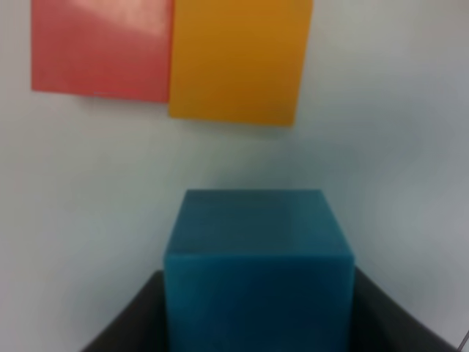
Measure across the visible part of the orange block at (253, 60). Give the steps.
True size ≈ 4.2 cm
Edges: (172, 56), (302, 63)
Size in pixels = √((302 - 172)² + (63 - 56)²) = 130 px
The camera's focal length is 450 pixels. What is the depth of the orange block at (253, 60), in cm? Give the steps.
Depth = focal length × true size / size in pixels = 450 × 4.2 / 130 = 14.5 cm
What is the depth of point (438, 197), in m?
0.202
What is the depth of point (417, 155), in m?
0.196
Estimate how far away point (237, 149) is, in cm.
18.6
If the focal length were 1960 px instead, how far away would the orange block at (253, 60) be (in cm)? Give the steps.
Depth = focal length × true size / size in pixels = 1960 × 4.2 / 130 = 63.3 cm
